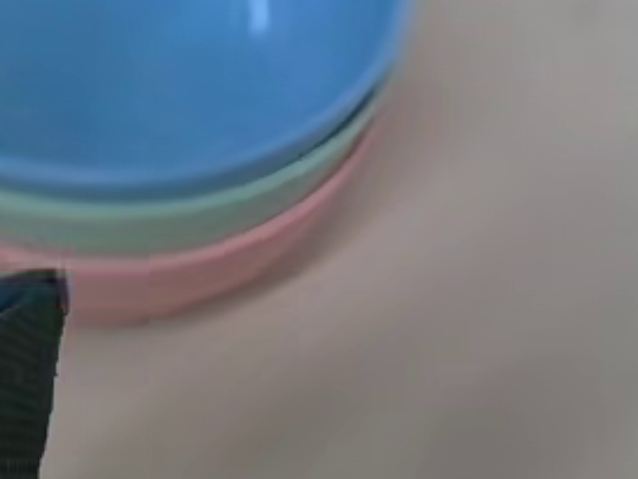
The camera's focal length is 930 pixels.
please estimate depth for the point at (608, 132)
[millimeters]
324 mm
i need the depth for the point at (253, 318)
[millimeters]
252 mm
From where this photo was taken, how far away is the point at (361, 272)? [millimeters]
268 mm
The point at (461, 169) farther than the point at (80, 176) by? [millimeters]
112 mm
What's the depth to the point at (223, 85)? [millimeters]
271 mm
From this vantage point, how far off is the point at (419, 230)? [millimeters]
282 mm
